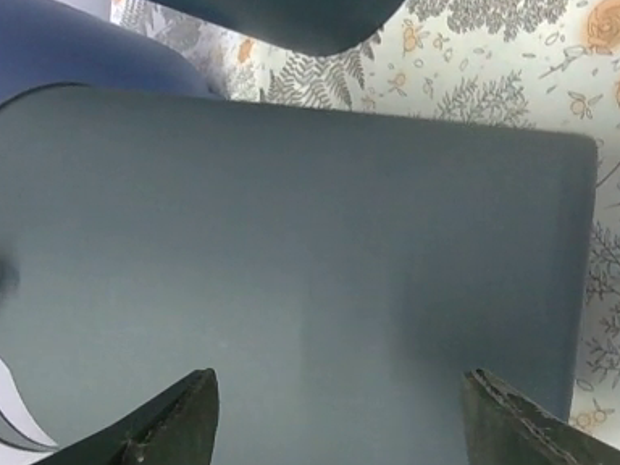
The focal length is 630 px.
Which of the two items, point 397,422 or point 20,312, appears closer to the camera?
point 397,422

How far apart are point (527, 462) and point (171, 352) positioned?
146 millimetres

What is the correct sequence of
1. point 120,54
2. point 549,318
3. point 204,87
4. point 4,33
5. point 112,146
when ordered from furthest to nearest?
point 204,87
point 120,54
point 4,33
point 112,146
point 549,318

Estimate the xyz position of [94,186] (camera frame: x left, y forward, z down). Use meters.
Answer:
(0.078, 0.236, -0.016)

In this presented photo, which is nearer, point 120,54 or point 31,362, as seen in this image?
point 31,362

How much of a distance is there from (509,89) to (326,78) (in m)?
0.171

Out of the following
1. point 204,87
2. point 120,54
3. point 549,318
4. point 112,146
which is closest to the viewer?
point 549,318

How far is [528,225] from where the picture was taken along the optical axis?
0.188 m

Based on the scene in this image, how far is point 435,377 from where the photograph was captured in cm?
18.7

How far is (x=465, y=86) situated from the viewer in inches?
15.41

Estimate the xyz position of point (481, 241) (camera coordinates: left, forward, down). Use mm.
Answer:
(-52, 189, 3)

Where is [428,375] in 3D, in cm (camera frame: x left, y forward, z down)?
(-3.6, 18.7, 4.3)

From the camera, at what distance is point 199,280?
213mm

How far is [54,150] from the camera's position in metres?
0.246

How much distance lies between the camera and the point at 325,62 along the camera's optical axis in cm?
50.3

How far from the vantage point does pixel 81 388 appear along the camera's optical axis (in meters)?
0.225

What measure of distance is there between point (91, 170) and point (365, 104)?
0.863 feet

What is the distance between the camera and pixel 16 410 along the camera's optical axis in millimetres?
243

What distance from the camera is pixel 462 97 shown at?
1.288ft

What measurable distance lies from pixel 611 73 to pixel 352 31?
0.644ft

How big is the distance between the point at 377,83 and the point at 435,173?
27.4 cm

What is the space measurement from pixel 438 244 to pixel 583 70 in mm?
196

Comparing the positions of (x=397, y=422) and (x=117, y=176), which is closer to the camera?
(x=397, y=422)
